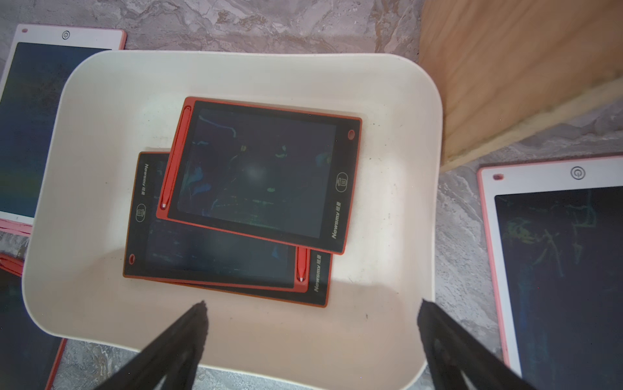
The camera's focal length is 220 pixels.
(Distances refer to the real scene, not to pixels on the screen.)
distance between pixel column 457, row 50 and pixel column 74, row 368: 20.1 inches
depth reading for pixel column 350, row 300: 9.4 inches
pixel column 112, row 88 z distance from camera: 10.1 inches
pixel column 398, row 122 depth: 9.5 inches
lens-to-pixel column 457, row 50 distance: 6.4 inches
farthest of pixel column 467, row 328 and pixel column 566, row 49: pixel column 467, row 328
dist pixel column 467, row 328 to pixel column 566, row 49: 9.4 inches
